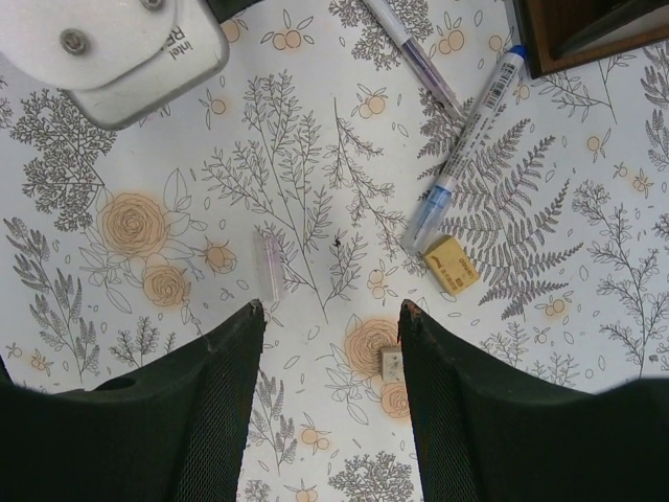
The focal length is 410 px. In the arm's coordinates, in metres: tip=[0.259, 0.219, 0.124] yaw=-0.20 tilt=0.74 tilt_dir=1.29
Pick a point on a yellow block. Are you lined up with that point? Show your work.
Yellow block: pixel (446, 260)
Spot straight below the gripper: (322, 262)
Offset right in the picture ~ 0.076 m
Offset up in the picture ~ 0.001 m
Picture right, in the arm's axes = (cos(yaw), sin(yaw)) = (cos(-0.20), sin(-0.20)) = (0.980, -0.199)
Picture up, in the arm's axes = (-sin(yaw), cos(yaw)) = (0.199, 0.980)
Move = offset right * picture right + offset up * picture up = 0.076 * (0.980, -0.199) + 0.001 * (0.199, 0.980) = (0.075, -0.014) m
New position = tip + move = (0.259, 0.219) + (0.075, -0.014) = (0.334, 0.205) m
Distance to move = sqrt(0.075**2 + (-0.014)**2) = 0.076 m
Lined up (within 0.02 m)? 0.076 >= 0.02, so no
